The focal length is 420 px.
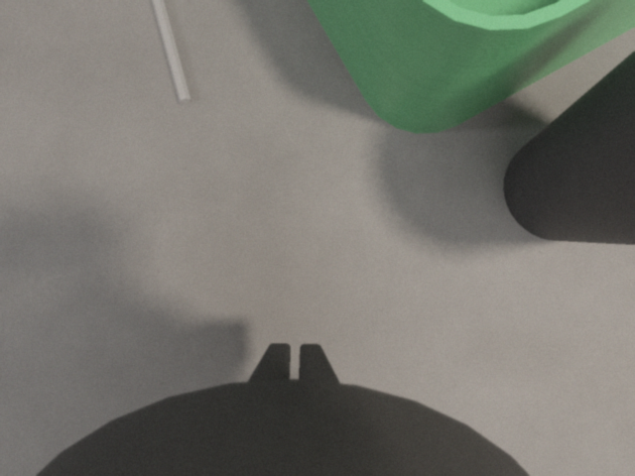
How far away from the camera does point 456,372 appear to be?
17.9 cm

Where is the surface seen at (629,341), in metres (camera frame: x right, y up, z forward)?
(0.134, -0.045, 0.180)

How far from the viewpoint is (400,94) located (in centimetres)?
15.7

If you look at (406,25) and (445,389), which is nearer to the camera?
(406,25)

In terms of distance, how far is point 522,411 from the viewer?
0.178 metres

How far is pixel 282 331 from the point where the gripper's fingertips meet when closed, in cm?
5.7

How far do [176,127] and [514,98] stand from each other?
0.153 metres

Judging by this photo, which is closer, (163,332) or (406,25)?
(406,25)

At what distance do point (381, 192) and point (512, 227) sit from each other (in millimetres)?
59

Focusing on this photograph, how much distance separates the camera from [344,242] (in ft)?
0.603

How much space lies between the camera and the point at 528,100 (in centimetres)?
18.8

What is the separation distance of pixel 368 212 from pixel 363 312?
44 millimetres

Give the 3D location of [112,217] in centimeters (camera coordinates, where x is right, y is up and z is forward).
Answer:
(-9.1, 0.9, 18.5)

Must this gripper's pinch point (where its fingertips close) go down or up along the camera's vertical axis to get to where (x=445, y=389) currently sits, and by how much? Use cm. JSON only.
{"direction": "down", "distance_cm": 2.6}

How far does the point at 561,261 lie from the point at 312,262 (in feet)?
0.356

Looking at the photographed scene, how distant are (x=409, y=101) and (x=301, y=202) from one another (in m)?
0.062

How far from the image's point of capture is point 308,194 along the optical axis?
0.185m

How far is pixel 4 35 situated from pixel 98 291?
126 millimetres

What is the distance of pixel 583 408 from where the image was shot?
0.178 m

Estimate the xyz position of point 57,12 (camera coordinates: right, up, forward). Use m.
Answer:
(-0.120, 0.104, 0.192)

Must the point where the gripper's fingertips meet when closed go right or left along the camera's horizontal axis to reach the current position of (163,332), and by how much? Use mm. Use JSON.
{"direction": "left", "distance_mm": 60}

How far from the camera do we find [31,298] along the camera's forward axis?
18.3 centimetres

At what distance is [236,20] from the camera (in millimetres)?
191

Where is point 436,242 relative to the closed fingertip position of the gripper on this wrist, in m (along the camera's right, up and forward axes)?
(0.059, 0.037, 0.059)

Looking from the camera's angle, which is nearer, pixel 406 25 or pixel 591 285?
pixel 406 25
